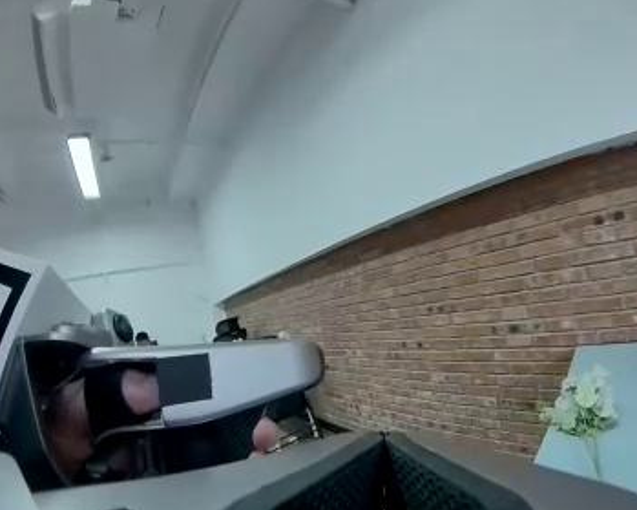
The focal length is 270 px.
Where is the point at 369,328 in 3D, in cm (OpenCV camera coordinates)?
(29.7, 43.7, 160.2)

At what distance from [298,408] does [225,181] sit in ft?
7.906

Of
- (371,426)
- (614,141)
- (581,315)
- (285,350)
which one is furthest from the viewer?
(371,426)

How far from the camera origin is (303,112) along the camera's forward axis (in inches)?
71.15

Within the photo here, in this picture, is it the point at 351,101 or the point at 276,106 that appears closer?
the point at 351,101

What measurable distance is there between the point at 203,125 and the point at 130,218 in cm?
188.5

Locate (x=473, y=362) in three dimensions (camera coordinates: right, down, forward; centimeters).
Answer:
(68.5, 48.1, 105.2)

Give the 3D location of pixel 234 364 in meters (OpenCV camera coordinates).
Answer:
(-0.038, 0.047, 0.117)

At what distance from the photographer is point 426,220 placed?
123.8 cm

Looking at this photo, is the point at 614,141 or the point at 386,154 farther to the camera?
the point at 386,154

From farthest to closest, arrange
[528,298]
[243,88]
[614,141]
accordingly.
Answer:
[243,88], [528,298], [614,141]

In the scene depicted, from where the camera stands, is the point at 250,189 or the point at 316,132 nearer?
the point at 316,132

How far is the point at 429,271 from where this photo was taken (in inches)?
48.82

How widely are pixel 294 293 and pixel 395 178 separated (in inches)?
53.63

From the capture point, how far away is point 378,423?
1588mm

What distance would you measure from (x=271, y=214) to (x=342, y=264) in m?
0.789

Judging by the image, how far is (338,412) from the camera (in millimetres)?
1940

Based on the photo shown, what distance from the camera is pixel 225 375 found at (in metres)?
0.114

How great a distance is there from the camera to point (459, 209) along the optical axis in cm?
109.6

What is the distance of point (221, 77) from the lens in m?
2.291

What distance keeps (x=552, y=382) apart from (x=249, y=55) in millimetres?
2928

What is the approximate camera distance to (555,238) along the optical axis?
769 mm

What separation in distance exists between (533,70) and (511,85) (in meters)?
0.093
